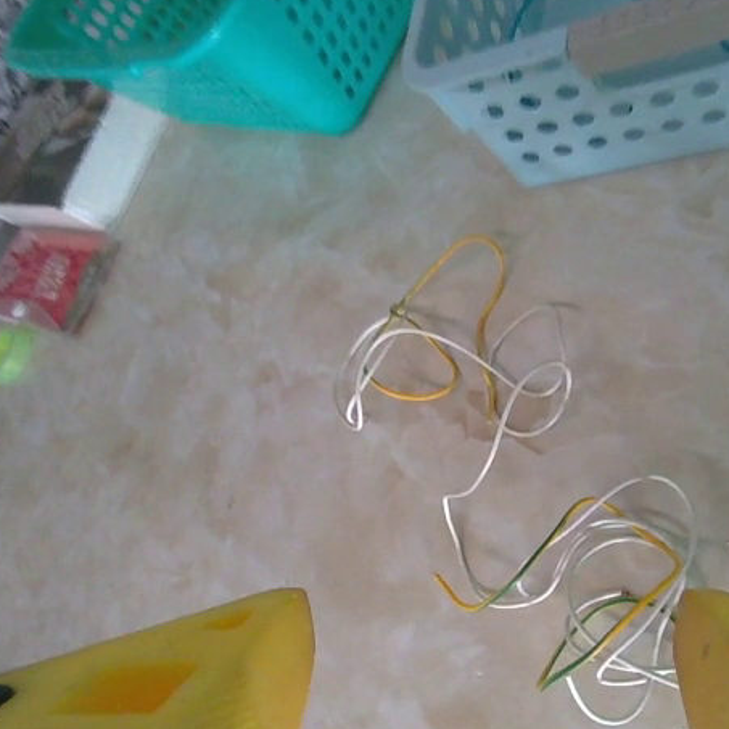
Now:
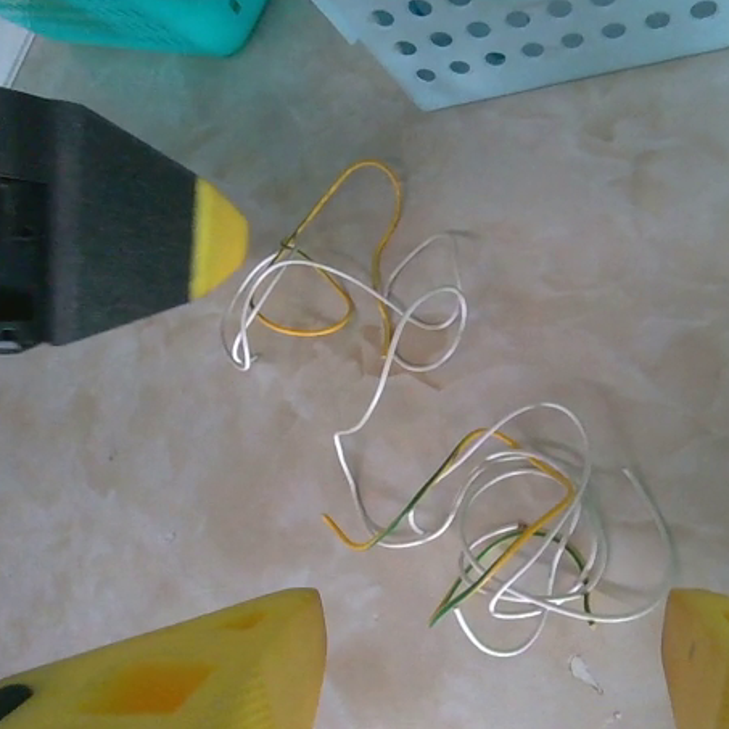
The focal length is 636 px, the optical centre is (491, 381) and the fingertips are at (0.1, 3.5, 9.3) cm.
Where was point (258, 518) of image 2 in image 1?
[366, 571]
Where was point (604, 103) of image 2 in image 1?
[702, 181]
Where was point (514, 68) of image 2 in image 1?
[615, 150]
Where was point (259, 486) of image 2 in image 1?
[368, 541]
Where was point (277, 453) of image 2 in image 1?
[384, 509]
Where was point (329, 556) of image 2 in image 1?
[434, 611]
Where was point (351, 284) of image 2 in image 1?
[457, 351]
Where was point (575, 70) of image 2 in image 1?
[674, 150]
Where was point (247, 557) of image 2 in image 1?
[355, 608]
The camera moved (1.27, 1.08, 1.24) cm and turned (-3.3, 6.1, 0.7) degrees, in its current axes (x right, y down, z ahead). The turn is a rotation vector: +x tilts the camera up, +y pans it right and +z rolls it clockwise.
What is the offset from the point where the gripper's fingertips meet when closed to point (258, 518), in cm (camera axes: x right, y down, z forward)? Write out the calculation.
Match in image 1: (366, 571)
Lens distortion: small
Without the rotation = (366, 571) rotated by (3.3, -6.1, -0.7) degrees = (299, 538)
Parallax in x = 299 − 258 = 41 px
Pixels from centre = 299 − 491 = -192 px
Depth = (focal length × move right − pixels from centre × move ahead) ÷ parallax = (636 × 1.27 − (-192) × 1.24) ÷ 41 = (807.72 − (-238.08)) ÷ 41 = 1045.8 ÷ 41 = 25.5 cm
Right of the camera = (x − centre x) × depth ÷ focal length = (258 − 491) × 25.5 ÷ 636 = -9.3 cm
Down from the camera = (y − centre y) × depth ÷ focal length = (518 − 381) × 25.5 ÷ 636 = 5.5 cm
From the fingertips = (right, down, depth) − fingertips = (-9.3, 5.5, 25.5) − (0.1, 3.5, 9.3) = (-9.4, 2.0, 16.2) cm
Would the fingertips close on that exact spot? no
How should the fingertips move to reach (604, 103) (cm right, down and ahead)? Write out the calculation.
Match in image 1: (702, 181)
Lens distortion: small
Without the rotation = (702, 181) rotated by (3.3, -6.1, -0.7) degrees = (630, 144)
Parallax in y = 144 − 103 = 41 px
Pixels from centre = 144 − 381 = -237 px
Depth = (focal length × move down − pixels from centre × move ahead) ÷ parallax = (636 × 1.08 − (-237) × 1.24) ÷ 41 = (686.88 − (-293.88)) ÷ 41 = 980.76 ÷ 41 = 23.9 cm
Right of the camera = (x − centre x) × depth ÷ focal length = (604 − 491) × 23.9 ÷ 636 = 4.2 cm
Down from the camera = (y − centre y) × depth ÷ focal length = (103 − 381) × 23.9 ÷ 636 = -10.4 cm
From the fingertips = (right, down, depth) − fingertips = (4.2, -10.4, 23.9) − (0.1, 3.5, 9.3) = (4.1, -13.9, 14.6) cm
Would the fingertips close on that exact spot? no
